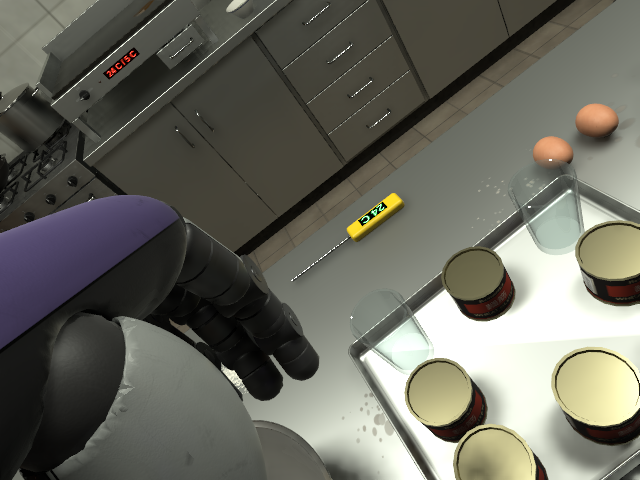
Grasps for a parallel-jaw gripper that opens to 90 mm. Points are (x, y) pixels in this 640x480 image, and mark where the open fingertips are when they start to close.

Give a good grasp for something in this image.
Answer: [[566, 134], [632, 121]]

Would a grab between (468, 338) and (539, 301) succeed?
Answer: No

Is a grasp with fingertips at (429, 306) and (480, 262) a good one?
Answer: No

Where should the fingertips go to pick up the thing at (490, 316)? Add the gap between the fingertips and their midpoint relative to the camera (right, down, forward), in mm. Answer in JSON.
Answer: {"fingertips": [[446, 304], [515, 269]], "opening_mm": 90, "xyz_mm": [193, 56, 578]}

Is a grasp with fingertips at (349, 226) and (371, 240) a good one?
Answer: Yes

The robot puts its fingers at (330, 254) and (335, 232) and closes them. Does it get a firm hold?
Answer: No

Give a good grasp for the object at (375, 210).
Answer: [[343, 234], [379, 235]]

